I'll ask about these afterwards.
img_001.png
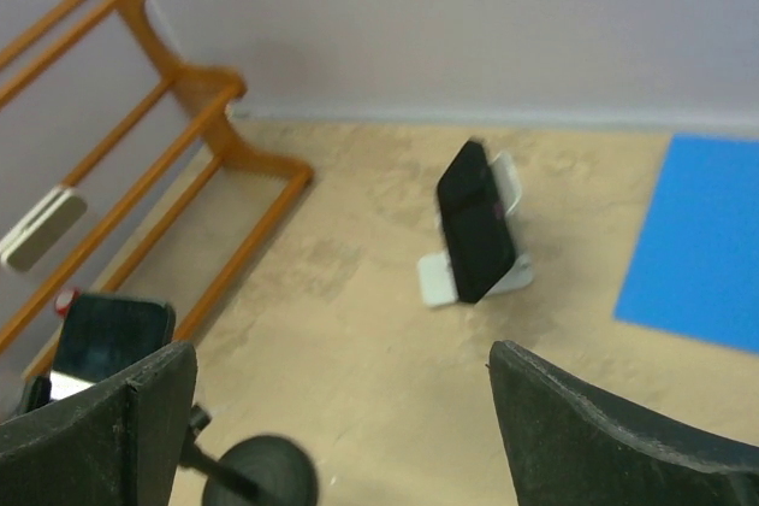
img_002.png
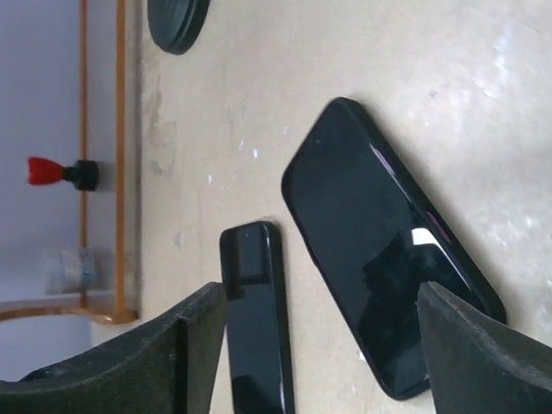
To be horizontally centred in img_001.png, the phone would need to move right.
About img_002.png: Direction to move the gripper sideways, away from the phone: left.
